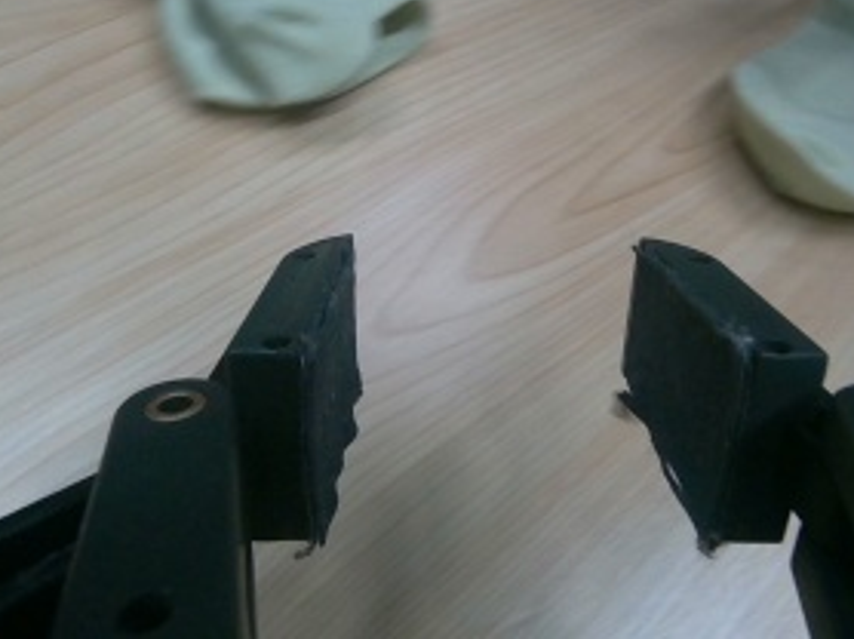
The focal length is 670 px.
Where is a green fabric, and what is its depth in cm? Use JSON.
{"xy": [290, 19], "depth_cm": 17.6}
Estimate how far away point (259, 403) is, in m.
0.071
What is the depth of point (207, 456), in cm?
6.1
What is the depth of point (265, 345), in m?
0.072
